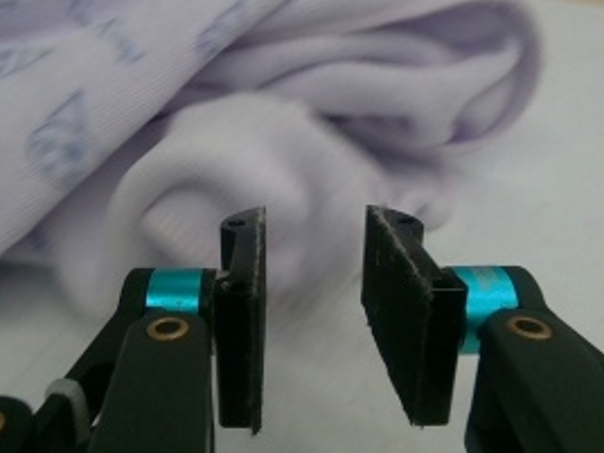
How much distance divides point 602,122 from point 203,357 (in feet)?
0.863

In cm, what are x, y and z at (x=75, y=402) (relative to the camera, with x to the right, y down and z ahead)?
(-2.9, 2.2, 6.0)

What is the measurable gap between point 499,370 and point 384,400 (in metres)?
0.097

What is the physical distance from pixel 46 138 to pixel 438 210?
0.492ft

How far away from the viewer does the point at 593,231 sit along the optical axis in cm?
20.8

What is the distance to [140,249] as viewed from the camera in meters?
0.150

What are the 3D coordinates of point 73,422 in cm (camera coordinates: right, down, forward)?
(-2.8, 2.4, 5.9)

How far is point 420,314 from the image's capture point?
78mm

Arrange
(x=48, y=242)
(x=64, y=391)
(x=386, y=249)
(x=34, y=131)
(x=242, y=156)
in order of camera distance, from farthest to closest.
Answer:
(x=48, y=242), (x=34, y=131), (x=242, y=156), (x=386, y=249), (x=64, y=391)

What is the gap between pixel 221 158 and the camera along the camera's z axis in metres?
0.124

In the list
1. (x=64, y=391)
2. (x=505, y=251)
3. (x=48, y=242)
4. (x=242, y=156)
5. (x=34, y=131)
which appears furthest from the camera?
(x=505, y=251)

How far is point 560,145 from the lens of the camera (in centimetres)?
24.4

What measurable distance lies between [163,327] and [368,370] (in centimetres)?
11.0

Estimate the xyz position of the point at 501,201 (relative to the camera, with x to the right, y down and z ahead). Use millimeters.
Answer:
(85, -11, 217)

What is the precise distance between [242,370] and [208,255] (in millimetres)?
71

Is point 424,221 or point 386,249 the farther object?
point 424,221

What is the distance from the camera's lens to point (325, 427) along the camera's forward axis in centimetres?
15.0

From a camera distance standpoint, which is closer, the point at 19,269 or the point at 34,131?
the point at 34,131

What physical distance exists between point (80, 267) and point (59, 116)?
0.052 m

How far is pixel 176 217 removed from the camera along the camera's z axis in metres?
0.138

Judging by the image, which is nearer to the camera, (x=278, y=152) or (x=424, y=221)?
(x=278, y=152)

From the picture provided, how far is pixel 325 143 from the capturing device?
0.134 m

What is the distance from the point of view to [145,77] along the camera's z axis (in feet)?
0.500
